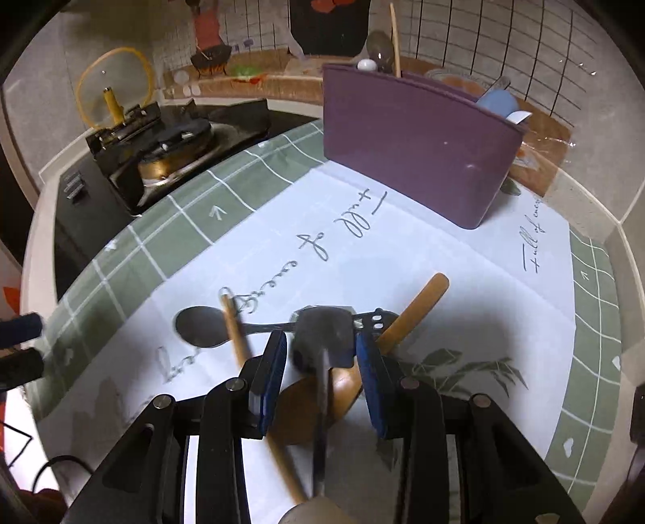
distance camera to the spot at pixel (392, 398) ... 2.8 in.
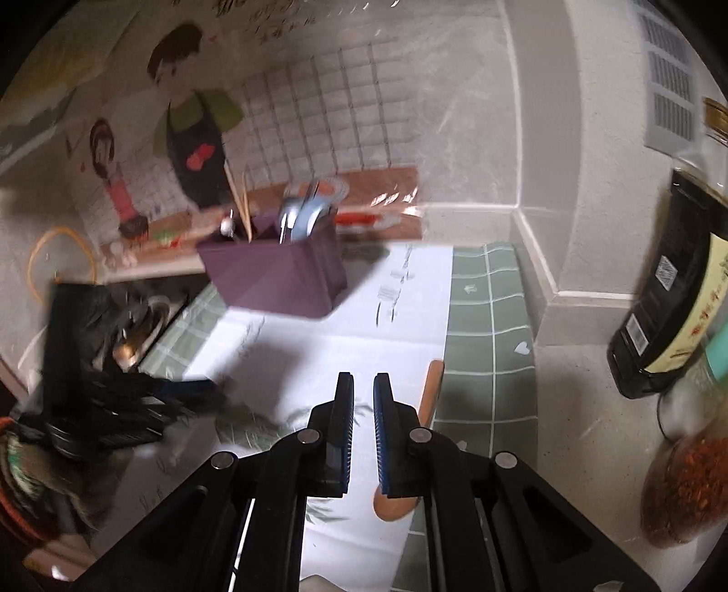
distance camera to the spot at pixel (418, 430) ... 3.1 in.
